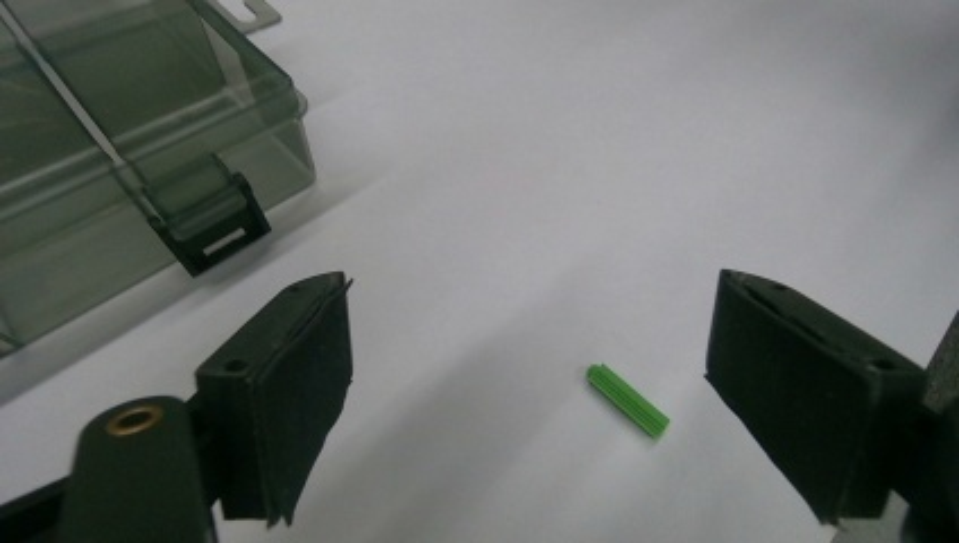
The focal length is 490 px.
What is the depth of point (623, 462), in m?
0.132
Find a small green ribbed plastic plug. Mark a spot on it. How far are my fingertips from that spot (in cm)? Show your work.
Where the fingertips would meet: pixel (521, 304), depth: about 11.4 cm
Small green ribbed plastic plug: pixel (607, 381), depth: about 13.9 cm
Ahead = object depth - fingertip depth = 13.9 - 11.4 = 2.5 cm
Right of the fingertips: about 2.6 cm
Down from the fingertips: about 2.3 cm
Straight-line distance = sqrt(ahead^2 + right^2 + down^2) = sqrt(2.5^2 + 2.6^2 + 2.3^2) = 4.3 cm
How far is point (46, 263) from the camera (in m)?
0.119
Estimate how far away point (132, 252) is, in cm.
13.5
